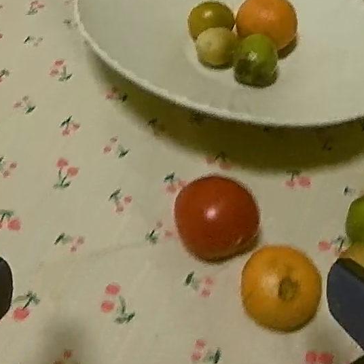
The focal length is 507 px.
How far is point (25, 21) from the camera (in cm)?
34.0
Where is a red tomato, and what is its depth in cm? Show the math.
Position in the image: (215, 218)
Opposite edges: (200, 178), (233, 257)
Apparent size = sqrt((233 - 200)^2 + (257 - 178)^2) = 86 px
Actual size: about 3.7 cm
Depth = focal length * actual size / apparent size = 507 * 3.7 / 86 = 21.8 cm
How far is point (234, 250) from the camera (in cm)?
21.5
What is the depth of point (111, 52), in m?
0.269
